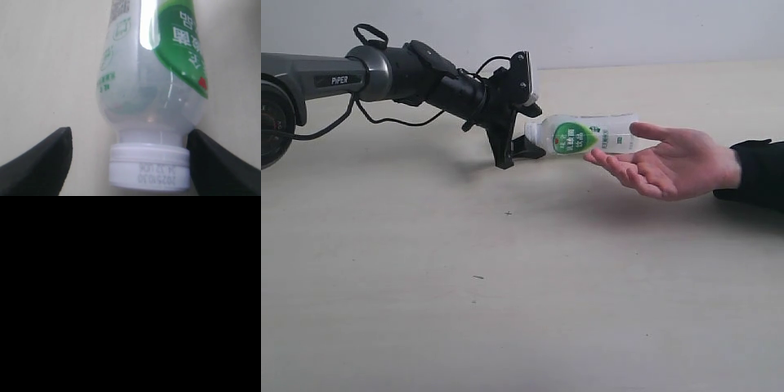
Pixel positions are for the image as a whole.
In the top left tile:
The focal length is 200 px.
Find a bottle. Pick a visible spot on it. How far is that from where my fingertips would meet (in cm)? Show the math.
Where the fingertips would meet: at (132, 142), depth ≈ 12.0 cm
Bottle: at (134, 94), depth ≈ 9.2 cm
Ahead = object depth − fingertip depth = 9.2 − 12.0 = -2.8 cm
Right of the fingertips ≈ 0.1 cm
Down from the fingertips ≈ -2.9 cm
Straight-line distance = √(ahead² + right² + down²) = √((-2.8)² + 0.1² + (-2.9)²) = 4.0 cm
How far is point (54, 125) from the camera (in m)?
0.18
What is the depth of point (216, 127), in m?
0.13
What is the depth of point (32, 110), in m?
0.20
